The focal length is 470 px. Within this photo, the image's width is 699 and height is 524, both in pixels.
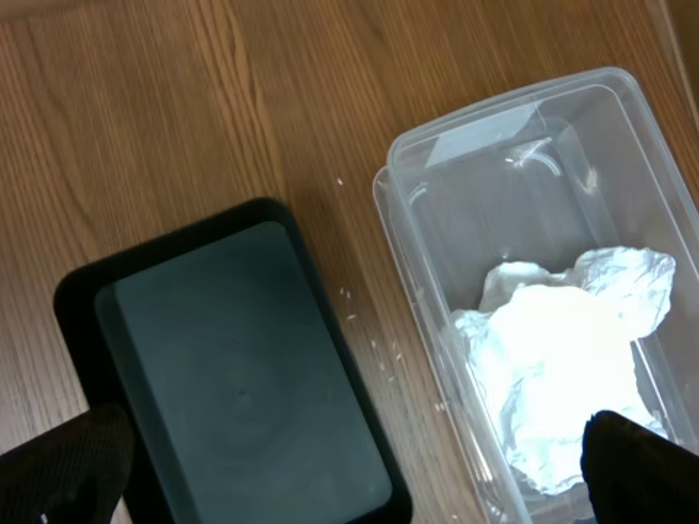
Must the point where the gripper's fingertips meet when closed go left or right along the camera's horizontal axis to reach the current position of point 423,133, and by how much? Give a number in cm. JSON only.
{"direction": "right", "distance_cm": 4.7}

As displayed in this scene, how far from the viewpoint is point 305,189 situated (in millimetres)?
410

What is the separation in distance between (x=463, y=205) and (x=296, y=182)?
0.147 metres

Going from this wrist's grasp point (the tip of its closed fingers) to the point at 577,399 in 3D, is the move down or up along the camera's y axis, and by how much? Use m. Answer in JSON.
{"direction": "down", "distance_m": 0.066}

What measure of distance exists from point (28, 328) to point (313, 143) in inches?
10.95

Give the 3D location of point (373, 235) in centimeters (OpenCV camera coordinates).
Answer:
(2.1, -2.3, 40.8)

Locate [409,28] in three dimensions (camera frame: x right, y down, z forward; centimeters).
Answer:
(5.6, -21.6, 43.6)

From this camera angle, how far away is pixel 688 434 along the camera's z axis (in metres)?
0.376

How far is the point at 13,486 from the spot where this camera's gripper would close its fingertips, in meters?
0.056

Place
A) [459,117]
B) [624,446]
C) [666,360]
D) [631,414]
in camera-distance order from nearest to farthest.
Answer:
1. [624,446]
2. [459,117]
3. [631,414]
4. [666,360]

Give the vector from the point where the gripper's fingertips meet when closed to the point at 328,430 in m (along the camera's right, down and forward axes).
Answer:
(-0.018, 0.102, 0.288)

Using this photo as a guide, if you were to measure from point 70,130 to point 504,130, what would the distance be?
1.185ft

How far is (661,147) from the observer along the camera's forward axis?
0.320 metres

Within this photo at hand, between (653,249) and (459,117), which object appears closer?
(459,117)

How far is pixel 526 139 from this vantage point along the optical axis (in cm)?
40.4

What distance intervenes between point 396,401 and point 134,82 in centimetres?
35.5

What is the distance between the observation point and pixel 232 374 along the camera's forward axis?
386mm

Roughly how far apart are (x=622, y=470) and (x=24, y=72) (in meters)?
0.507

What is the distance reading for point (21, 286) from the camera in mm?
388

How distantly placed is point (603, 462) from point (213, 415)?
34.4 centimetres

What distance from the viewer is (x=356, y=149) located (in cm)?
41.7

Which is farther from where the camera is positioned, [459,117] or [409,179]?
[409,179]

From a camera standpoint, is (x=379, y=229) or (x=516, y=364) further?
(x=379, y=229)

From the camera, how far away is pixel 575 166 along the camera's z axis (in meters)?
0.410

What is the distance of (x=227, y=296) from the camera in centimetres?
39.3

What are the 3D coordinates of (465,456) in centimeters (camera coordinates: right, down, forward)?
(9.6, 16.1, 38.7)

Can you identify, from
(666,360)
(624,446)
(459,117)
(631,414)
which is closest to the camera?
(624,446)
